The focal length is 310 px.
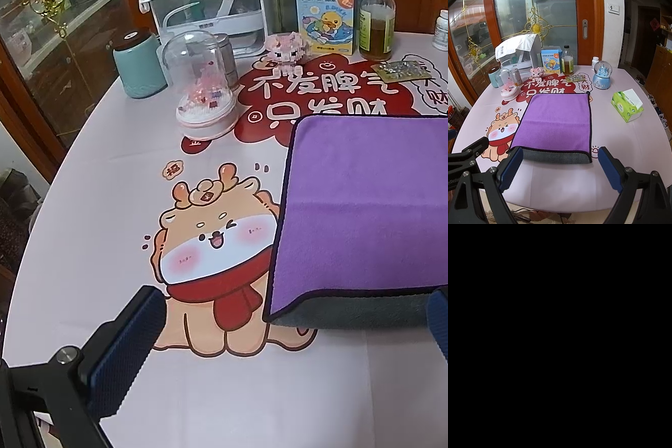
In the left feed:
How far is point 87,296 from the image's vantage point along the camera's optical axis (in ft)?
1.331

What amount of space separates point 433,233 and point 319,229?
0.145 meters

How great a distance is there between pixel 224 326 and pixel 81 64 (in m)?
1.023

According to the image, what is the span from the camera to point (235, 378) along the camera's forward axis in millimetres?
305

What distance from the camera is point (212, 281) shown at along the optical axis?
37.2cm

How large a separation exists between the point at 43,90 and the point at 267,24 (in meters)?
0.956

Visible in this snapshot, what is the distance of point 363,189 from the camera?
379 millimetres

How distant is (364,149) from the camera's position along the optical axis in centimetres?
41.2

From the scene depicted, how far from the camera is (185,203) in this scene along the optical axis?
0.445 meters

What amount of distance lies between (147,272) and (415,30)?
855mm

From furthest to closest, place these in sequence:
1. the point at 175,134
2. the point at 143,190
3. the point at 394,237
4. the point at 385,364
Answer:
the point at 175,134
the point at 143,190
the point at 394,237
the point at 385,364

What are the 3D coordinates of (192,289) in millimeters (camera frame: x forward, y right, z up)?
(373, -40, -78)

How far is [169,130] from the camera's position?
54.9 cm

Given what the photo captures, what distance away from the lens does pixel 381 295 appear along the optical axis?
286mm

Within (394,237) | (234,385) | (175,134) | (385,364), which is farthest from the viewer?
(175,134)

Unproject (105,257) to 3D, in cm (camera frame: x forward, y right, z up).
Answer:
(43.3, -17.4, -4.9)

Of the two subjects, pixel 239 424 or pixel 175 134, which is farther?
pixel 175 134

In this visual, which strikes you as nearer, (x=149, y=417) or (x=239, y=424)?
(x=239, y=424)

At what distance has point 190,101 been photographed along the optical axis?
47.7 centimetres

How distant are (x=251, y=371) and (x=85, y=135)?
573 millimetres

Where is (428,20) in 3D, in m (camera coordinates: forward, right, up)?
(0.556, 0.510, 0.540)

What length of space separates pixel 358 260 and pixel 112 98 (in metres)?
0.649

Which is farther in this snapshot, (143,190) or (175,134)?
(175,134)
